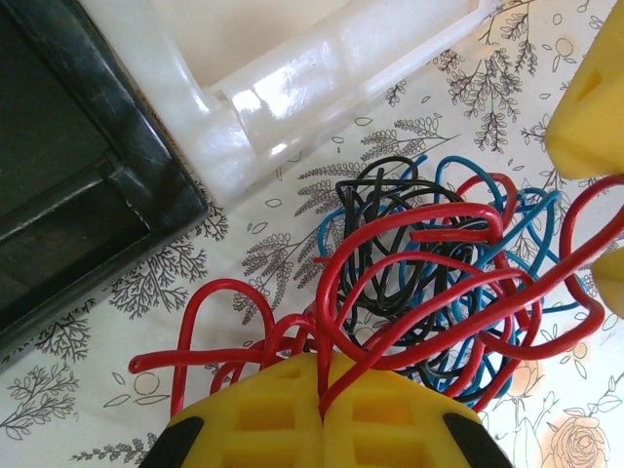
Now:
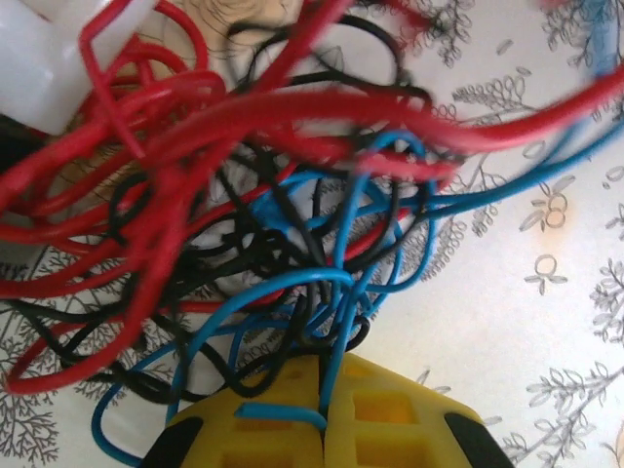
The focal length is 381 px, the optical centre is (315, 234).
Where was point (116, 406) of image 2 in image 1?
[140, 317]
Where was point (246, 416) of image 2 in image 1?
on the gripper
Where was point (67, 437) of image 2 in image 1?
[97, 340]
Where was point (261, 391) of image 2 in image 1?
on the gripper
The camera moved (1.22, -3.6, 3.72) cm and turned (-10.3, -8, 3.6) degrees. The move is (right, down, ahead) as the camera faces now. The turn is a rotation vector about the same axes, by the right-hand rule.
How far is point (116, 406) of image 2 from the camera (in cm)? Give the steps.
Match in image 1: (140, 317)
Lens distortion: small
Without the rotation = (140, 317) rotated by (10.3, 8, -3.6) degrees = (207, 253)
Disparity in y = 253 - 406 = -153 px
Pixels from centre = 253 - 234 = 19 px
Depth = (focal length * move down - pixels from centre * move ahead) / disparity = (381 * (-3.6) - 19 * 3.72) / (-153) = (-1371.6 - 70.68) / (-153) = -1442.28 / (-153) = 9.4 cm
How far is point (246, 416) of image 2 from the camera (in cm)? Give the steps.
Match in image 1: it moves with the camera, so can't triangulate
Estimated depth ≈ 6.4 cm
